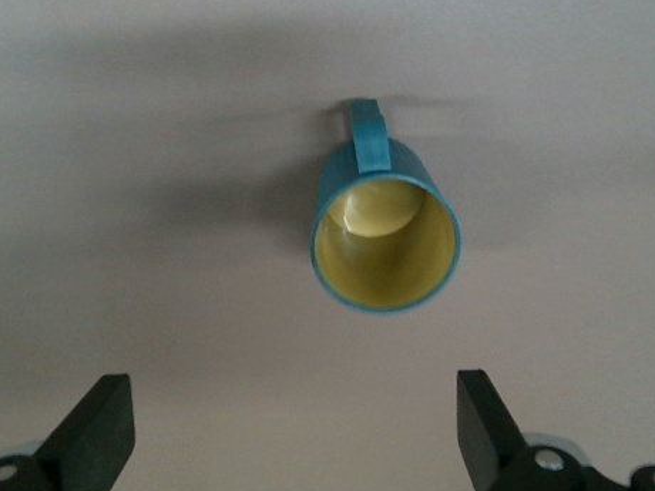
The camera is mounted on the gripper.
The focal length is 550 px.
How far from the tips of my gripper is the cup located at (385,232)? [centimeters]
I'd put it at 23 centimeters.
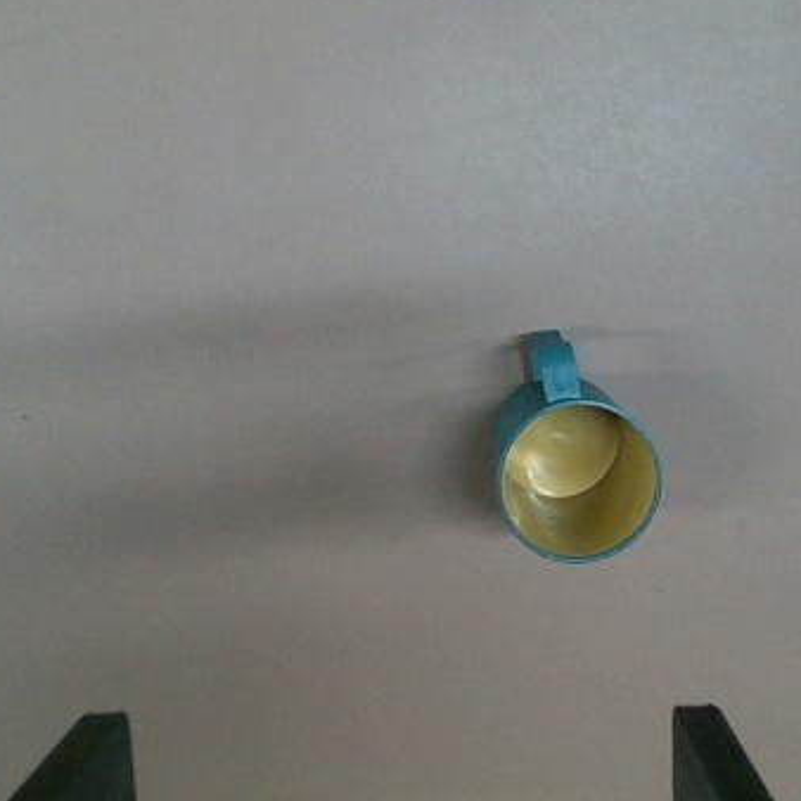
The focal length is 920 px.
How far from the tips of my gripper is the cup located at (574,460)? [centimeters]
I'd put it at 38 centimeters.
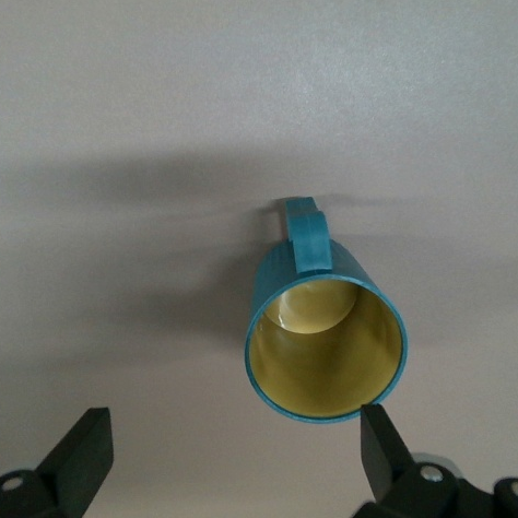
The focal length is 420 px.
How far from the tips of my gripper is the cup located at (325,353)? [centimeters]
I'd put it at 13 centimeters.
